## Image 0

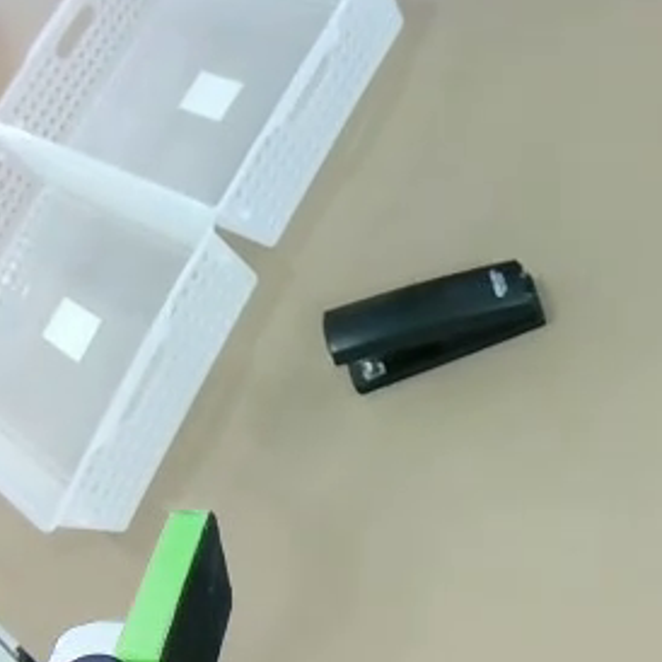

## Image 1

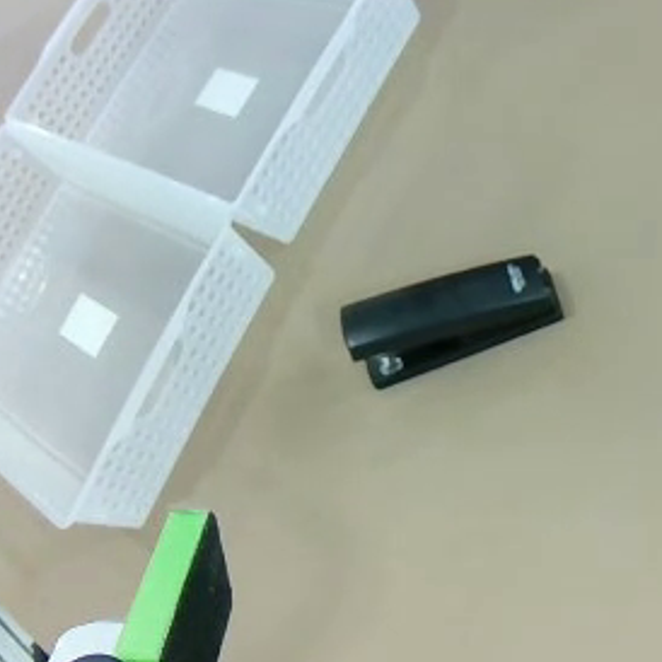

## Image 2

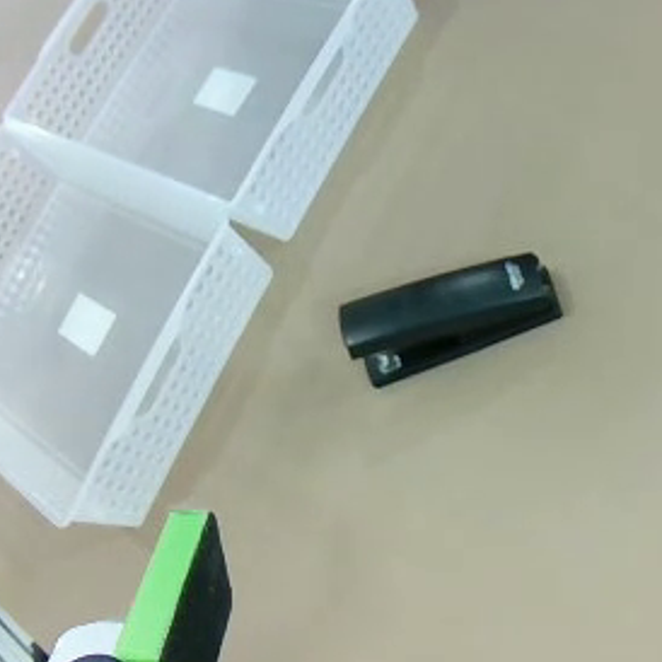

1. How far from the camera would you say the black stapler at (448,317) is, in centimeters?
about 46.3 cm
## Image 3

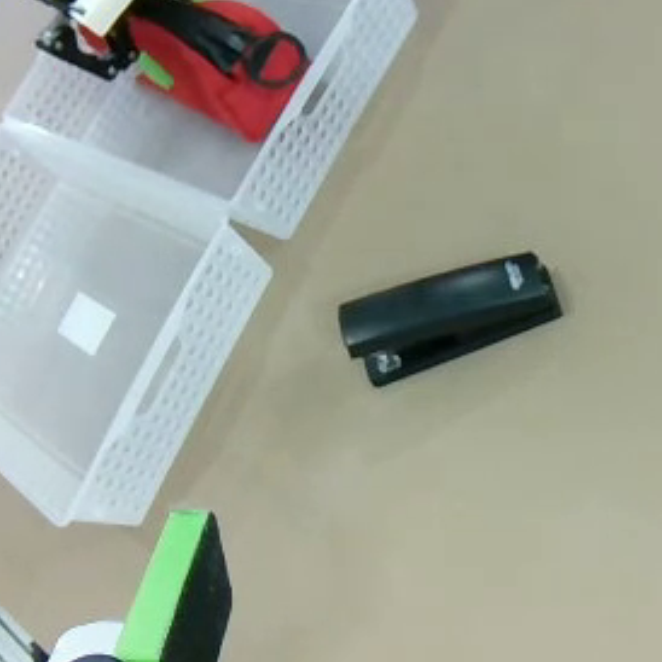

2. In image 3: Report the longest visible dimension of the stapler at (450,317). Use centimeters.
about 11.5 cm
